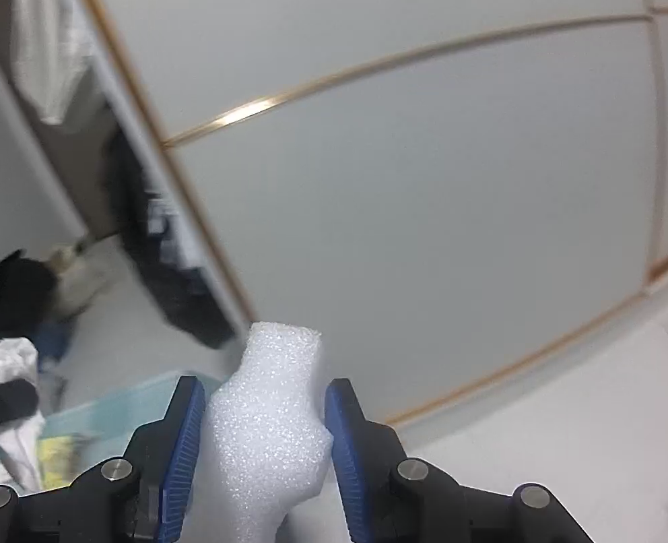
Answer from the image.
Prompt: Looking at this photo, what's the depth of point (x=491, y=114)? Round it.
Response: 18 in

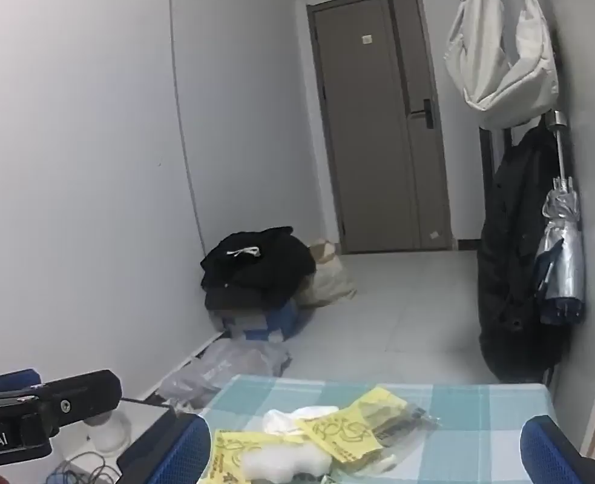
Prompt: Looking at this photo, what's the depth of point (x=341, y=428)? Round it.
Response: 13 in

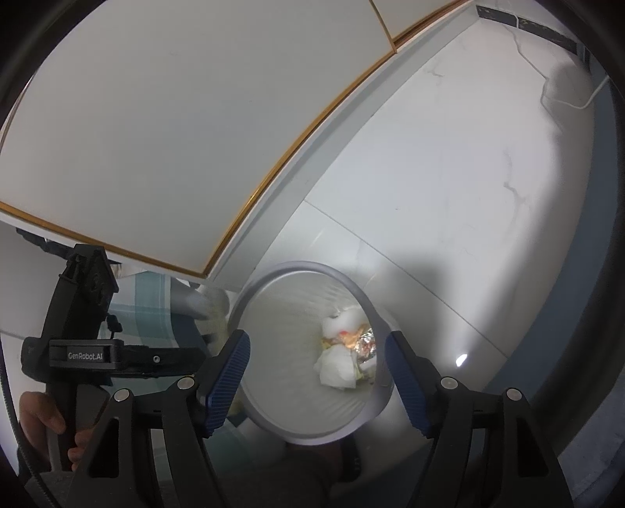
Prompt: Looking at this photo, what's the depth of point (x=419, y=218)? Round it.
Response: 16 in

